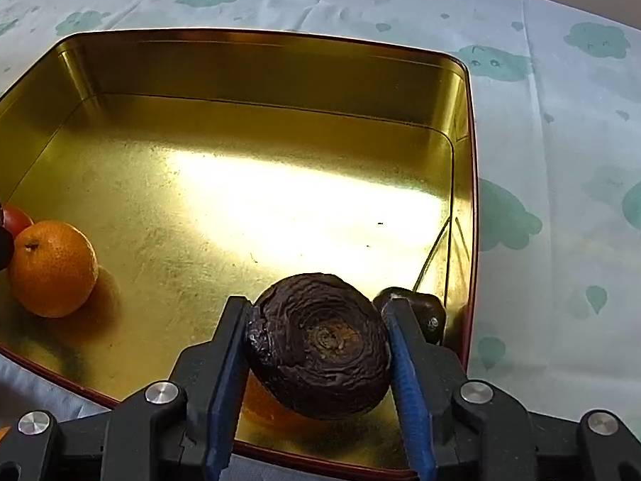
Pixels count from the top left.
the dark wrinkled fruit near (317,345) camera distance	99 millimeters
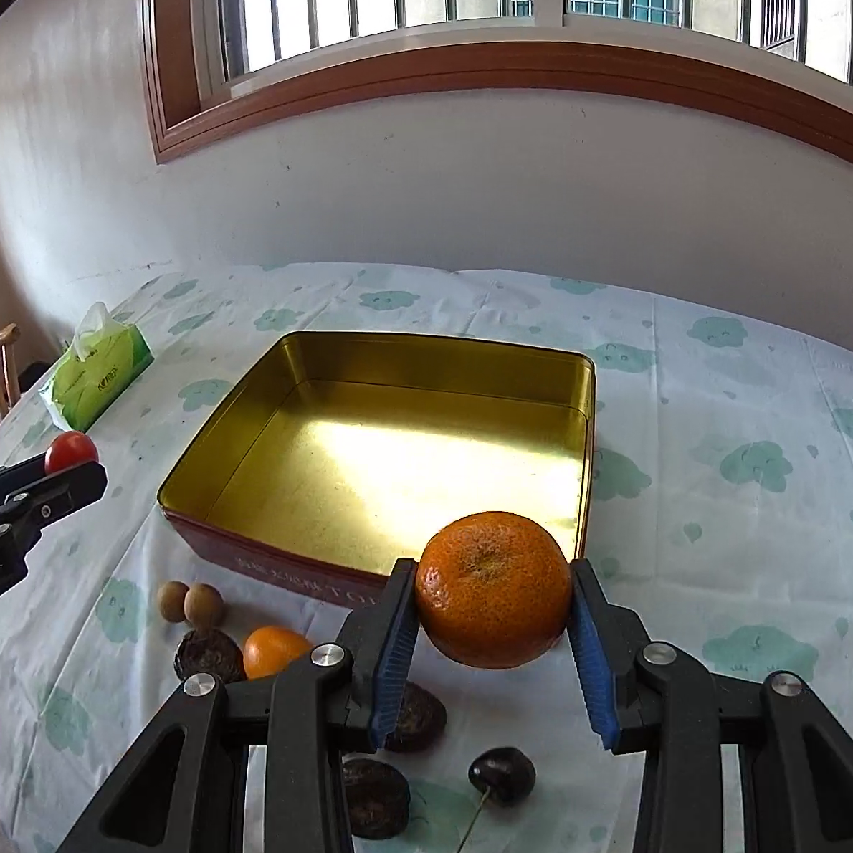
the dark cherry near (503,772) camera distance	145 millimeters
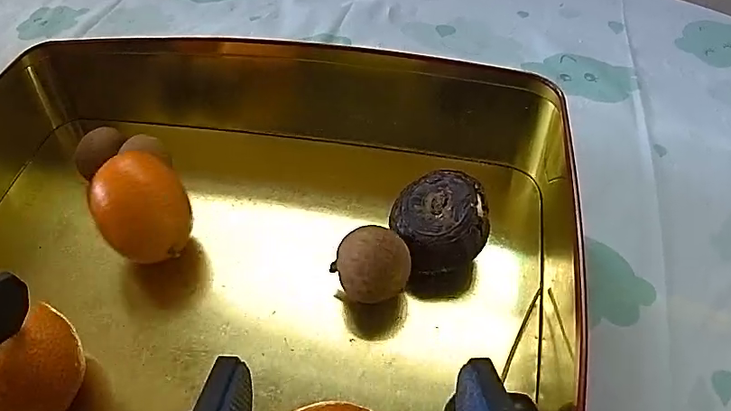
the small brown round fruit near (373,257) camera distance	174 millimeters
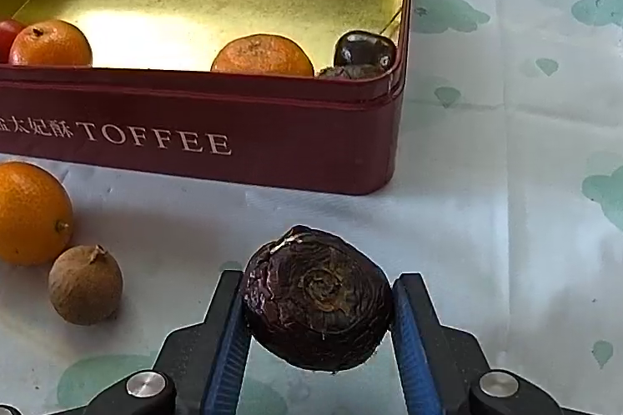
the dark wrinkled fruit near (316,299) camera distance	108 millimeters
